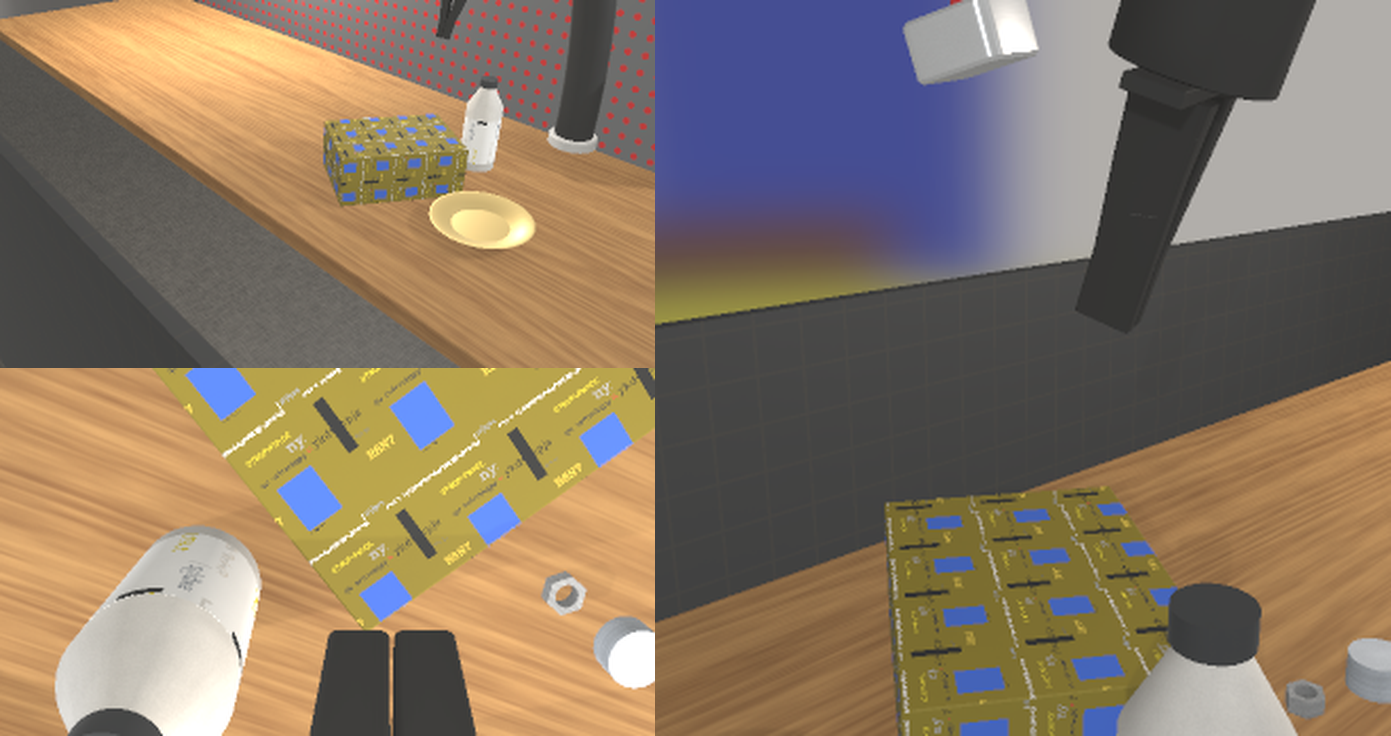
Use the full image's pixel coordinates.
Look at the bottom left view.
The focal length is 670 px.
the cylinder at pixel (631, 652) or the bottle at pixel (152, 673) farther away: the cylinder
front-most of the surface at (85, 522), the surface at (497, 413): the surface at (497, 413)
farther object (the surface at (275, 493) | the surface at (317, 646)): the surface at (317, 646)
camera proximity the surface at (22, 398) vs the surface at (508, 512): the surface at (508, 512)
the cylinder at pixel (631, 652) distance from the bottle at pixel (152, 673): 251 mm
the surface at (22, 398) ↔ the nut at pixel (571, 599) distance: 294 mm
